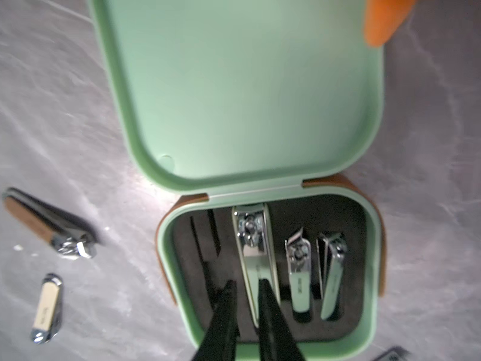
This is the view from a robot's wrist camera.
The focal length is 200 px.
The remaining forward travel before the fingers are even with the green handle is 1.8 centimeters.
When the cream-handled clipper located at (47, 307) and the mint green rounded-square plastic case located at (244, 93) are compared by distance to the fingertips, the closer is the mint green rounded-square plastic case.
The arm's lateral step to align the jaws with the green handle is 0.7 centimeters right.
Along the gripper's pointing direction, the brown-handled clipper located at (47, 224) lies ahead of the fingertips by 3.2 centimeters.
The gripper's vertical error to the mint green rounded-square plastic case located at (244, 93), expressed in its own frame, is 7.9 centimeters up.
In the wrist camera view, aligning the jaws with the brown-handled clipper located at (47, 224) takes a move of 11.3 centimeters left and 1.1 centimeters up.
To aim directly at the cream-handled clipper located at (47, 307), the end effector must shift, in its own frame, down.
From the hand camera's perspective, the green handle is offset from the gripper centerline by 1.6 centimeters up.
